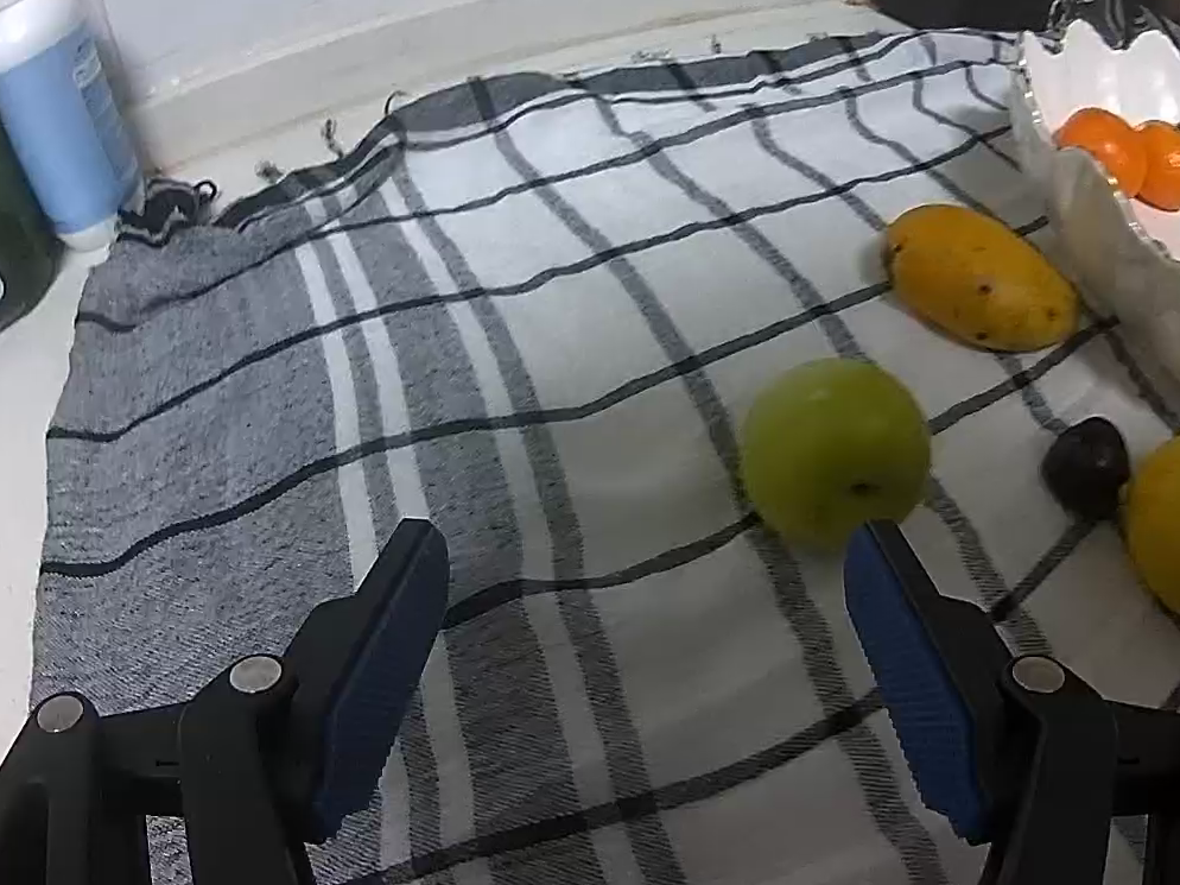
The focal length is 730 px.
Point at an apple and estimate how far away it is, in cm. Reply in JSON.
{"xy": [832, 452], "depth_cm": 16.3}
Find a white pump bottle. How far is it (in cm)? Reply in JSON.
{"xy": [51, 107], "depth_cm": 24.1}
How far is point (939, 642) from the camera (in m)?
0.081
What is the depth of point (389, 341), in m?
0.245
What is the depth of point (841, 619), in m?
0.172
